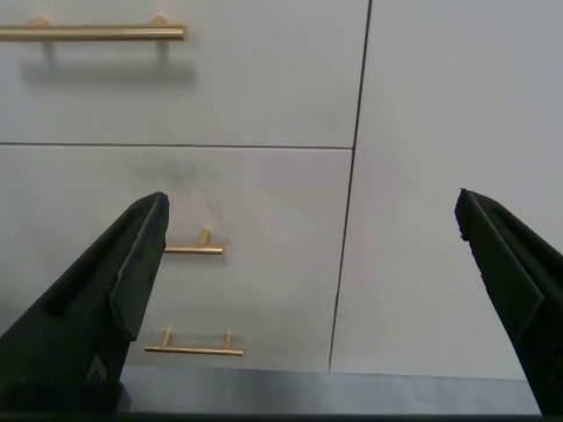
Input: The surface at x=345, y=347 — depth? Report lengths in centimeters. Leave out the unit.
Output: 60.5
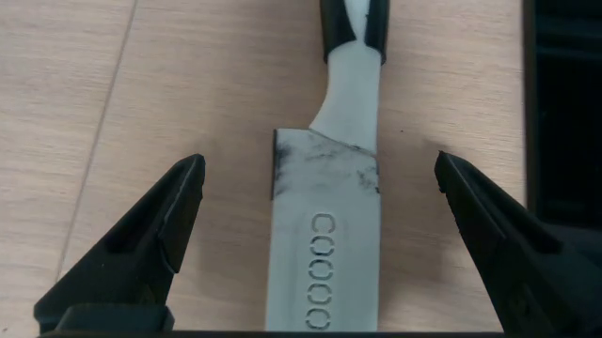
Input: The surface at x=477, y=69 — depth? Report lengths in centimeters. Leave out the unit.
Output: 16.5
